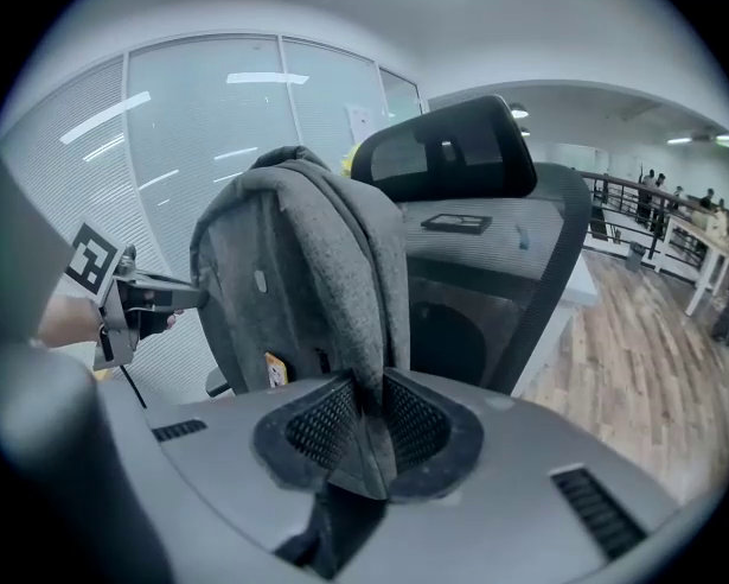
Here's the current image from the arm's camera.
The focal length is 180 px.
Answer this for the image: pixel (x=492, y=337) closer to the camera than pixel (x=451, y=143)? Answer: nope
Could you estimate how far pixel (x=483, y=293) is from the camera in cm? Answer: 29.1 centimeters from the camera.
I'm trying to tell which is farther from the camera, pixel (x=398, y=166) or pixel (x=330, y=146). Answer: I'd go with pixel (x=330, y=146).
